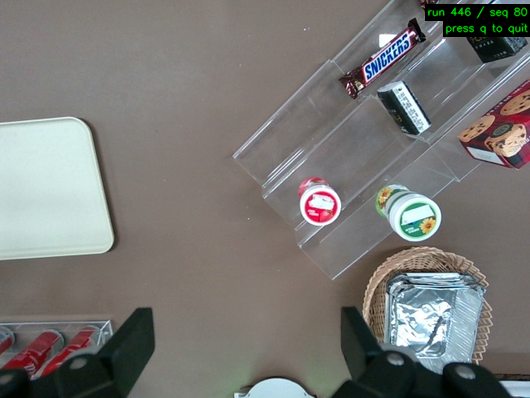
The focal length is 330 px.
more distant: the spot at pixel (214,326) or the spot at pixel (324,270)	spot at pixel (214,326)
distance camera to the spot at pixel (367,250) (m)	0.566
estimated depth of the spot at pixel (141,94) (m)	0.557
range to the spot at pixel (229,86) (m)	0.549
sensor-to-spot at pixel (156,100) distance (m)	0.558
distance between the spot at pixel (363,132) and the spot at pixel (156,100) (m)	0.357
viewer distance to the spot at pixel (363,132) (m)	0.567
